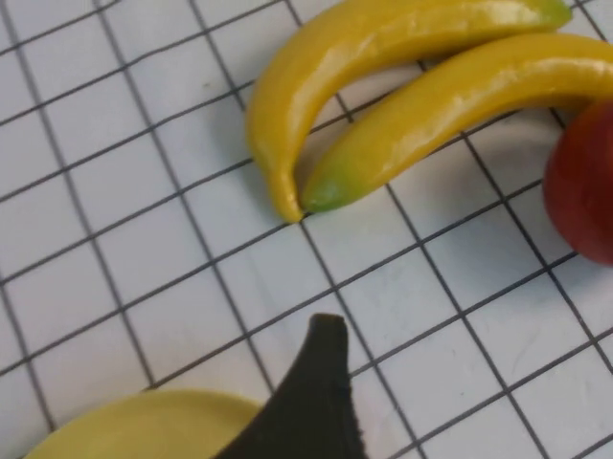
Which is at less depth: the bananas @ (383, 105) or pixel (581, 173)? pixel (581, 173)
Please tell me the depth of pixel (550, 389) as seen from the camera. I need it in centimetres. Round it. 27
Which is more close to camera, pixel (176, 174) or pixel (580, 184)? pixel (580, 184)
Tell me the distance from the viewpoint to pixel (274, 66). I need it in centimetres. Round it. 29
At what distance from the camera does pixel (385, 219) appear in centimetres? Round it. 29
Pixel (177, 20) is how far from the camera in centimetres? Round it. 33
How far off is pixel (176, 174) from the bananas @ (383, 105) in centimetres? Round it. 11
